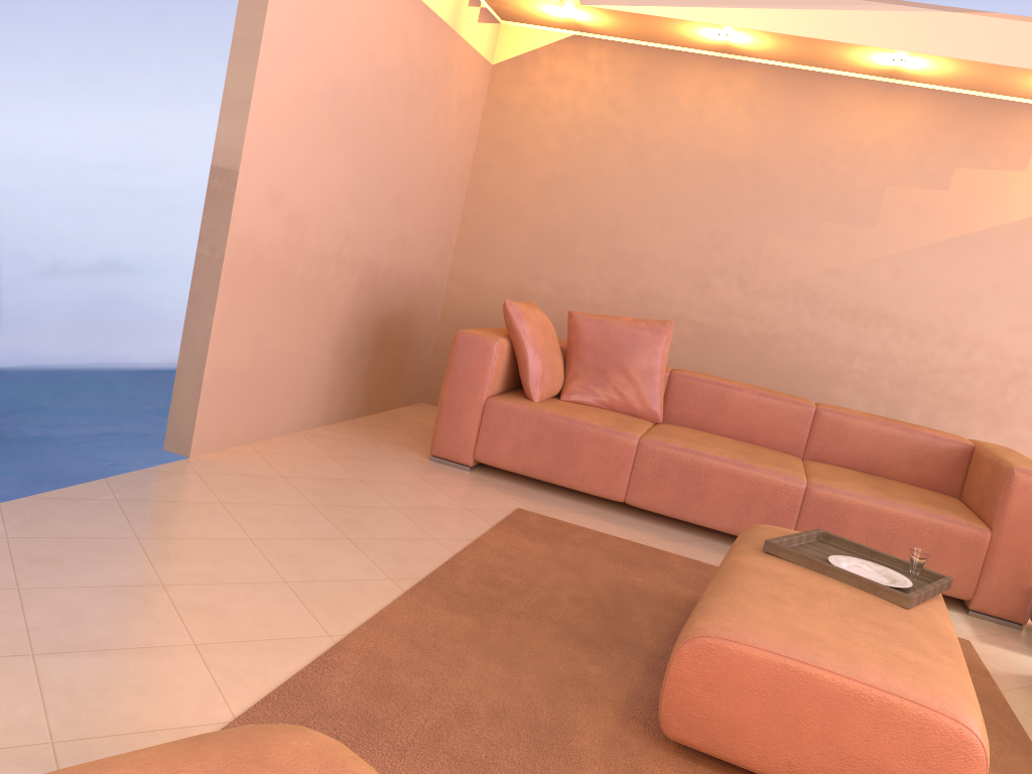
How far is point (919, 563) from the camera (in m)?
2.696
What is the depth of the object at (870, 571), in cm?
264.3
